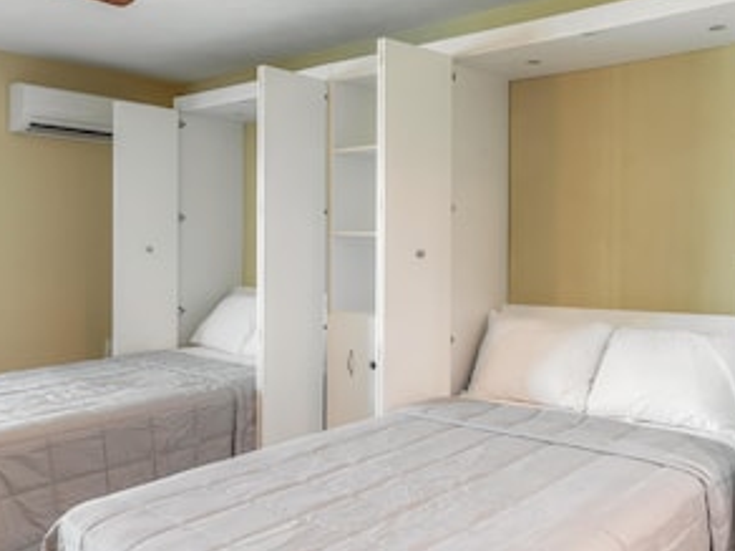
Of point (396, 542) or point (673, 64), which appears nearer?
point (396, 542)

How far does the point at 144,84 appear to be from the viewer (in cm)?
534

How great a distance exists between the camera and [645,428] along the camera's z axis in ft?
7.63

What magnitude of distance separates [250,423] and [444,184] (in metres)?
1.56

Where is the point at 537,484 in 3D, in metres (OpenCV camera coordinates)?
(0.47, 0.57, 1.90)

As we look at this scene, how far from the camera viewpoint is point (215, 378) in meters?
3.68

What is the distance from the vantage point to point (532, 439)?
231cm

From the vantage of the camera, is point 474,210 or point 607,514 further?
point 474,210

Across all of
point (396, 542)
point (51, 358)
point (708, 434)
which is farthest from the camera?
point (51, 358)

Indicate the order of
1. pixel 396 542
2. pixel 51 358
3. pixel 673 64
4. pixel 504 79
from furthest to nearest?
pixel 51 358
pixel 504 79
pixel 673 64
pixel 396 542

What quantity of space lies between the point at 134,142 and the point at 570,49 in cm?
277

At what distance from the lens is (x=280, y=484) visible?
2021mm

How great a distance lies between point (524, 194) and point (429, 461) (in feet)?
5.26

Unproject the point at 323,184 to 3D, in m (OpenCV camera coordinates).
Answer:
(-0.20, -0.48, 3.76)

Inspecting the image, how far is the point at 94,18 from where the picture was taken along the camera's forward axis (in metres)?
3.94

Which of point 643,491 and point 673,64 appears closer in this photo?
point 643,491

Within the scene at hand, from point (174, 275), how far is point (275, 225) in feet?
4.49

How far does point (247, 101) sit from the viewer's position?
420 cm

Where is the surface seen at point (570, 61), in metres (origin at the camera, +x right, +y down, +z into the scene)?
(0.88, -0.93, 2.92)

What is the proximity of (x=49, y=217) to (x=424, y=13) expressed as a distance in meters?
2.85

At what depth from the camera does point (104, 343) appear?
523cm

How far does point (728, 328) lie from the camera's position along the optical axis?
255cm

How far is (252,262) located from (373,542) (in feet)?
11.3
